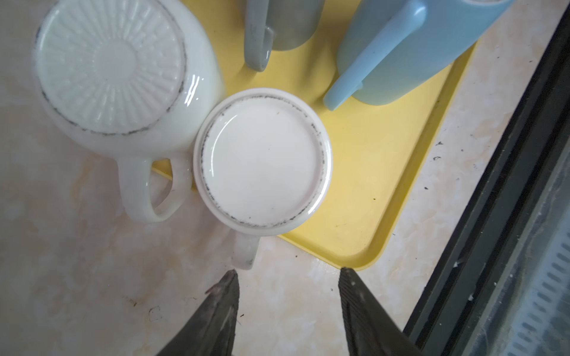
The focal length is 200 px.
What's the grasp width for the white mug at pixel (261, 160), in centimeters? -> 8.1 cm
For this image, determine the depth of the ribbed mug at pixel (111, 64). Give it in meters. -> Depth: 0.102 m.
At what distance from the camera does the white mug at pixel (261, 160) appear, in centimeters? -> 11.4 cm.
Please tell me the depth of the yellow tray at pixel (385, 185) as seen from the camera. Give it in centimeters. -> 19.9 cm from the camera.
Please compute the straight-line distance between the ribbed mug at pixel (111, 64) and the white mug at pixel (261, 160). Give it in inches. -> That's roughly 3.5 in.
